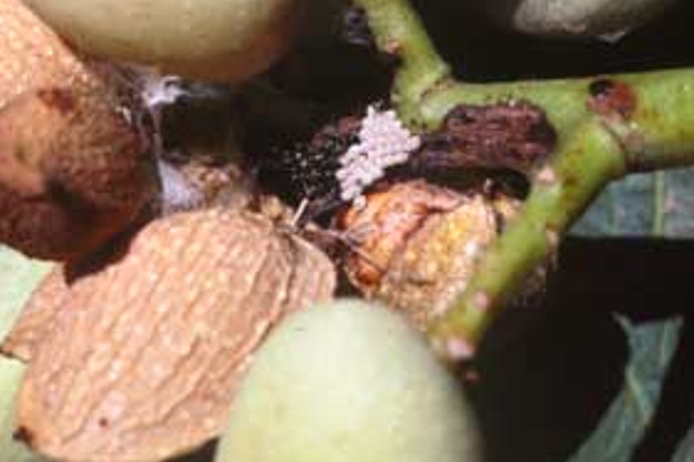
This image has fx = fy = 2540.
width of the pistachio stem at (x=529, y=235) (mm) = 3
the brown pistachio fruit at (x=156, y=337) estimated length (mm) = 20
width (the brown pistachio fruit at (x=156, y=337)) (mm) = 12
